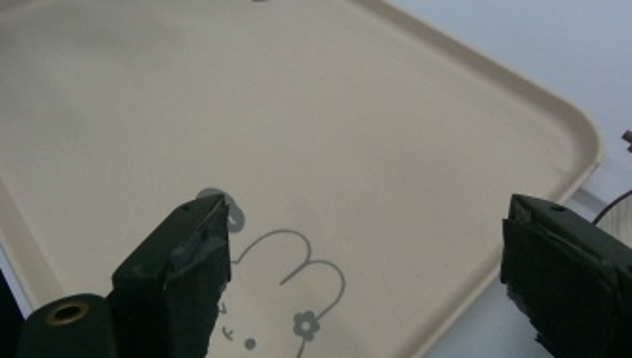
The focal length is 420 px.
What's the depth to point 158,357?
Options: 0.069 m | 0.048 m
0.069 m
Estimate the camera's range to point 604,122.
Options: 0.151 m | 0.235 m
0.235 m
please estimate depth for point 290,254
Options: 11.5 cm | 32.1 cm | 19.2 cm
19.2 cm
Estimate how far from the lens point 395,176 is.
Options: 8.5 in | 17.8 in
8.5 in
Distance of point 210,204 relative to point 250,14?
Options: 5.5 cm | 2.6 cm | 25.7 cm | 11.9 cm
25.7 cm
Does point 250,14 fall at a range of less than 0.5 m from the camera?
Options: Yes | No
Yes
